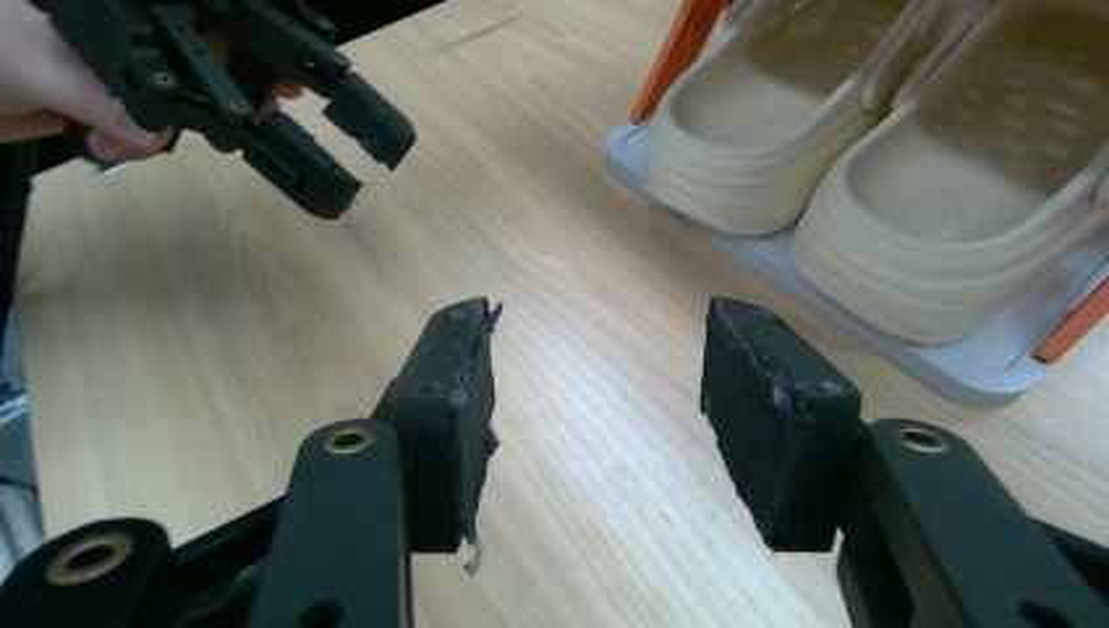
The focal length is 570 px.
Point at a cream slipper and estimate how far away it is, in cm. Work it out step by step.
Position in the image: (961, 200)
Edge pixels: (907, 95), (1070, 250)
Apparent size = sqrt((1070 - 907)**2 + (250 - 95)**2) = 225 px
True size ~ 9.0 cm
Depth = focal length * true size / apparent size = 570 * 9.0 / 225 = 22.8 cm
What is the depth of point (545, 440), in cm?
24.1
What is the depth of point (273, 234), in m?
0.338
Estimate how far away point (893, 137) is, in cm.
24.7
